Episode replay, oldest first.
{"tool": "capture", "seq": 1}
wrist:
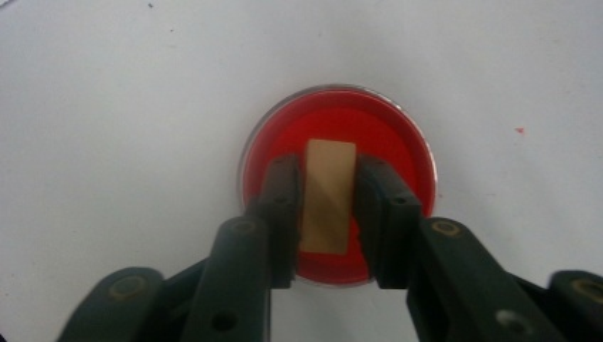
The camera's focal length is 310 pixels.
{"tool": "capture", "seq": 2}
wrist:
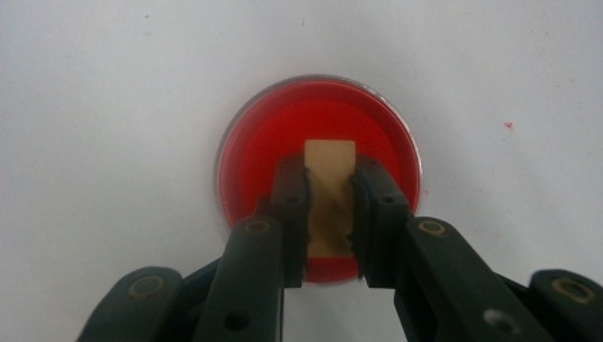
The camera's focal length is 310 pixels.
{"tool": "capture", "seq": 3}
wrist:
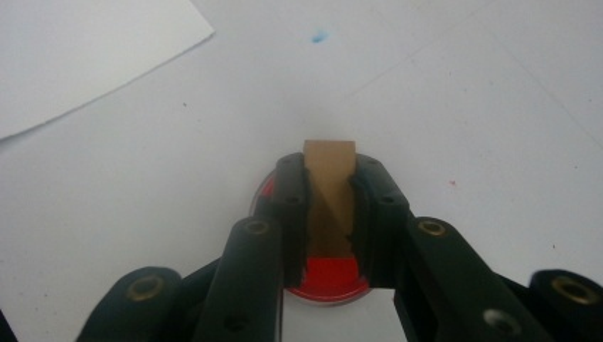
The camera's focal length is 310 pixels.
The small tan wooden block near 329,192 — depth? 9 cm.
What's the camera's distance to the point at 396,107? 21 cm.
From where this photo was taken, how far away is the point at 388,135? 20 cm.
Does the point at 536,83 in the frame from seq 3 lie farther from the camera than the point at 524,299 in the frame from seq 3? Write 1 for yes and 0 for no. 1
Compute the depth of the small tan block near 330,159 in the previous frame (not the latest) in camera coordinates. 9 cm.
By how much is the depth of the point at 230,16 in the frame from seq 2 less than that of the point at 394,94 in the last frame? 8 cm.
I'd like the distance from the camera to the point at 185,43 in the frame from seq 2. 12 cm.
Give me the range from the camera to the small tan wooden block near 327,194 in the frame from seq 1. 9 cm.
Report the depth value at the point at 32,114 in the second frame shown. 12 cm.
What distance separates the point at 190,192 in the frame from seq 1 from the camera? 13 cm.
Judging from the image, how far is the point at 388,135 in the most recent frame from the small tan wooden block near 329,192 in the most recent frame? 12 cm.
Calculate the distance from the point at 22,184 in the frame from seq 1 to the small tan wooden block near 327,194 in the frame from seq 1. 13 cm.
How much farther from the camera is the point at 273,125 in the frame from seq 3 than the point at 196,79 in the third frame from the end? 6 cm.
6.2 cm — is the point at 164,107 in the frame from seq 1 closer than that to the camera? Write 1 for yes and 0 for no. 0
